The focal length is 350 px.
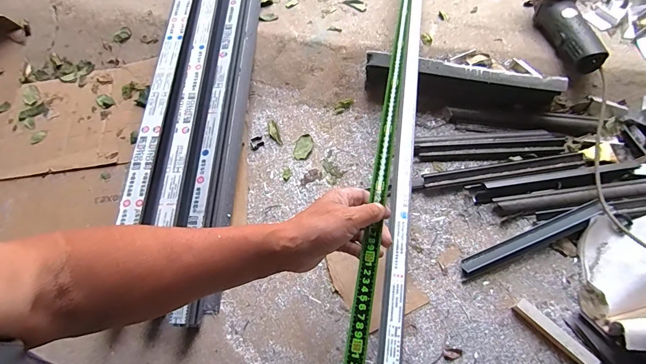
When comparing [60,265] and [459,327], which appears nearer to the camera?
[60,265]

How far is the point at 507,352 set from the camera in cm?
53.4

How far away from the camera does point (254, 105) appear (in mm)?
805

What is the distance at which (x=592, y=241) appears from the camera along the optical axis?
599 millimetres

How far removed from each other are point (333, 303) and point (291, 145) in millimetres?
336

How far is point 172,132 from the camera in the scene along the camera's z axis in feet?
2.196

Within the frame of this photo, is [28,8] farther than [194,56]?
Yes

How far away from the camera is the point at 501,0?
0.858m

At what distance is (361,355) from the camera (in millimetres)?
368

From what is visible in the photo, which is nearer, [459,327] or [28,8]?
[459,327]

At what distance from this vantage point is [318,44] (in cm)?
80.6

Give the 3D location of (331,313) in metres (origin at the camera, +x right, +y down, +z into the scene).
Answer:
(0.014, 0.220, 0.580)

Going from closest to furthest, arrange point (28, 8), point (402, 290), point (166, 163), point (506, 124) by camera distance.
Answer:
point (402, 290), point (166, 163), point (506, 124), point (28, 8)

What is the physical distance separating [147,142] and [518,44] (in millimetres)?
797

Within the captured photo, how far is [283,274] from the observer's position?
24.34 inches

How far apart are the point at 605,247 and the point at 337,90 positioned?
581 mm

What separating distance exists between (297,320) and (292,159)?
1.042 ft

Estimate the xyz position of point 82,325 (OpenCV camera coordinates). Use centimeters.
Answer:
(-21.4, 12.7, 30.7)

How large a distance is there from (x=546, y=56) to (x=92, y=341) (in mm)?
1018

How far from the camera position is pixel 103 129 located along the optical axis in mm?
803

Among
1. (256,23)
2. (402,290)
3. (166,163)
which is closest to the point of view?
(402,290)

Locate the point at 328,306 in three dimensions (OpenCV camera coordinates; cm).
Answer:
(1.0, 21.0, 58.6)

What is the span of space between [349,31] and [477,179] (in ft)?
1.471
